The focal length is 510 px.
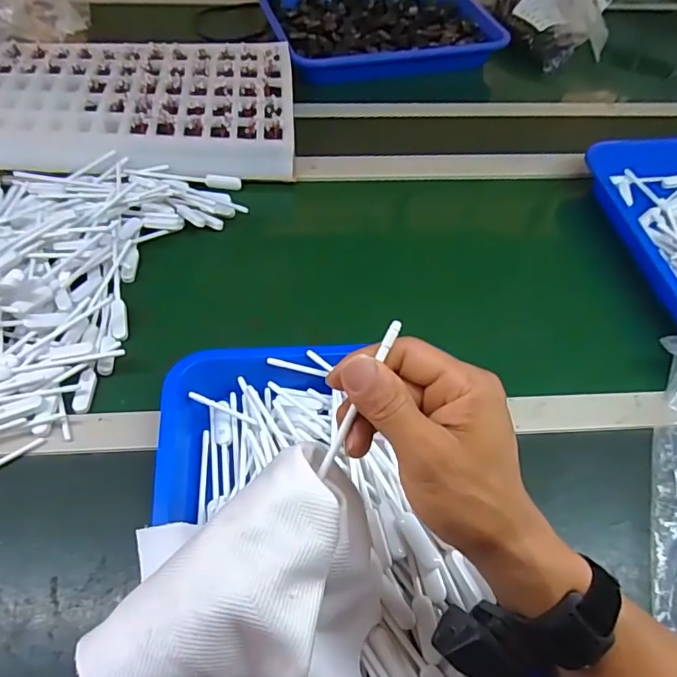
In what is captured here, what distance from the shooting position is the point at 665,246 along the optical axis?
2.108 ft

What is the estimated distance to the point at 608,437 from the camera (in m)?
0.494

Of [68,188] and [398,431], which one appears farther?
[68,188]

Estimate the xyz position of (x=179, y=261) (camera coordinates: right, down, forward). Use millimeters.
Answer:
(-190, -87, 616)

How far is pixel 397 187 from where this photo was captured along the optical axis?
722 mm

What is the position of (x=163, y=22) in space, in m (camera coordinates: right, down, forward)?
(-0.319, -0.557, 0.998)

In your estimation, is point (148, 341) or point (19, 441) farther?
point (148, 341)

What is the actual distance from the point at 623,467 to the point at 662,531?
0.063 m

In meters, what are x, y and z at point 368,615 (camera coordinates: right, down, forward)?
(0.020, 0.186, 0.321)

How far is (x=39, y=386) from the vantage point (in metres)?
0.448

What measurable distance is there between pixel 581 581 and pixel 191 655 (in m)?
0.204

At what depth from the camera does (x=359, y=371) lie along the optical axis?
10.60 inches

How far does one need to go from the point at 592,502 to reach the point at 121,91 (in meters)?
0.739

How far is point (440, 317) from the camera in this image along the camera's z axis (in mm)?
627

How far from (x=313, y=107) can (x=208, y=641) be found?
83.3cm

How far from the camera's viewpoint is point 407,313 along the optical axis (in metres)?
0.639

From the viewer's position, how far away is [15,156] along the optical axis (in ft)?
2.076

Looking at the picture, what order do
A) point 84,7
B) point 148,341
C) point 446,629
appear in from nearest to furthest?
point 446,629 → point 148,341 → point 84,7

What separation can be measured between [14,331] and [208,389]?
8.81 inches

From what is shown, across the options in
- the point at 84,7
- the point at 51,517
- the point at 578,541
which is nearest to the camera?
the point at 51,517

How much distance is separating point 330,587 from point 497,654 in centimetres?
10.4

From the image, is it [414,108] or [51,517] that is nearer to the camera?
[51,517]

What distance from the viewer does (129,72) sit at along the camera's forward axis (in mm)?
744
